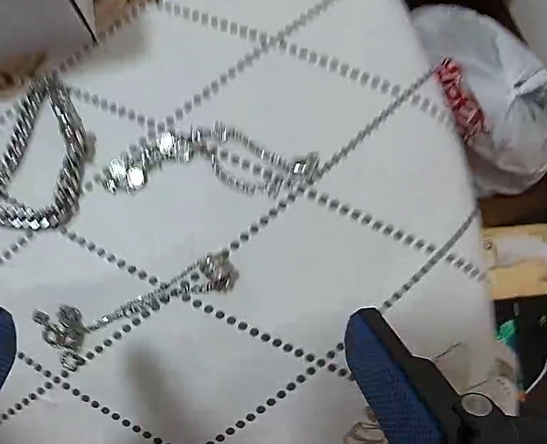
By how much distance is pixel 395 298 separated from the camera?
16.7cm

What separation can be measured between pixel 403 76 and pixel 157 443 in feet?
0.604

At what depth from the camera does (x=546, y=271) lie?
52.7 cm

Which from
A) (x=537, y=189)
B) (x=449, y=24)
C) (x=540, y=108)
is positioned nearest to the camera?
(x=540, y=108)

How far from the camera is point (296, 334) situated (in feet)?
0.537

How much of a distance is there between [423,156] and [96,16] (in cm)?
16.4

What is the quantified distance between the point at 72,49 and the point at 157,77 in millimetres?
47

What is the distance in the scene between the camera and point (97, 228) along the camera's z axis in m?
0.167

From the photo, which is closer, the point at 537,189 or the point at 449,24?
the point at 449,24

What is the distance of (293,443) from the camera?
0.157 metres

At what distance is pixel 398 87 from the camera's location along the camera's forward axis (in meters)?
0.182

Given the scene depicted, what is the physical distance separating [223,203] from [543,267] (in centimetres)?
53.7

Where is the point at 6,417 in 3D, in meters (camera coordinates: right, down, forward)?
(-0.110, 0.088, 0.151)

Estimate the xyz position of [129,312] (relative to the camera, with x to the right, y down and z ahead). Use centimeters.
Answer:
(-5.5, 3.6, 16.2)

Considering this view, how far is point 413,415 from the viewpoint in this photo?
84 millimetres

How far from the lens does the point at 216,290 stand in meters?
0.165

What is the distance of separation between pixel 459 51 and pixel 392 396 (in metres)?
0.548

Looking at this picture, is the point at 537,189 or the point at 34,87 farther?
the point at 537,189

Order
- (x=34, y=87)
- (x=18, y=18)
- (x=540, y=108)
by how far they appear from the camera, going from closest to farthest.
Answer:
(x=18, y=18), (x=34, y=87), (x=540, y=108)

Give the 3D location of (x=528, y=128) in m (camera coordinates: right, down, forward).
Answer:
(0.342, -0.111, 0.499)

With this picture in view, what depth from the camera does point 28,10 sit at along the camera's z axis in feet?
0.472

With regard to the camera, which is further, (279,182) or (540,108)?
(540,108)

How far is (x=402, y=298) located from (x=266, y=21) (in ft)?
0.432
